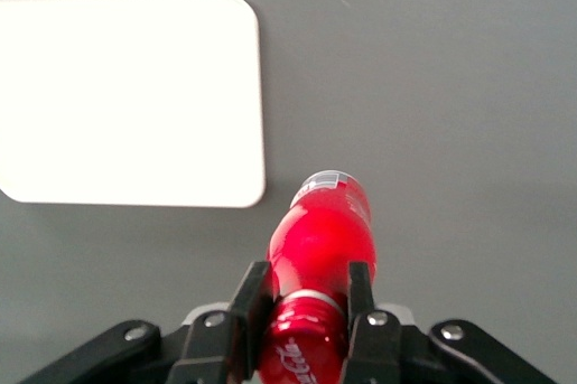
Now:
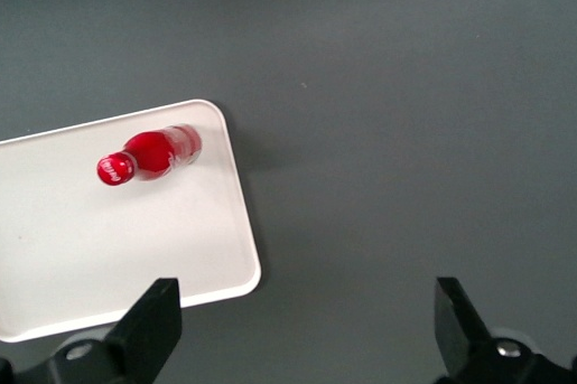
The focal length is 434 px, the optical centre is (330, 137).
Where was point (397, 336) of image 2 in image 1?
[384, 280]
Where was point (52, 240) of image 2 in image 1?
[68, 107]
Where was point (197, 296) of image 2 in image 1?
[196, 193]
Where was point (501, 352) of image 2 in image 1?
on the gripper
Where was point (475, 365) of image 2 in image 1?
on the gripper
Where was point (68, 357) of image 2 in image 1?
on the gripper
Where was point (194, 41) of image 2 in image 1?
out of view
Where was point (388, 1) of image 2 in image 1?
out of view
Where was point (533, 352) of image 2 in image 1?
on the gripper
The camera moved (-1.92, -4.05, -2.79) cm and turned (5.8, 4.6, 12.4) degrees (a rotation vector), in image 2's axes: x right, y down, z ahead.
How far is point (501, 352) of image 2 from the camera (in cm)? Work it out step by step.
Same point in image 1: it moves with the camera, so can't triangulate
Depth by eye ≈ 9.3 cm
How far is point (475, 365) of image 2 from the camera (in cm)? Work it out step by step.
Same point in image 1: it moves with the camera, so can't triangulate
Depth by eye ≈ 9.1 cm
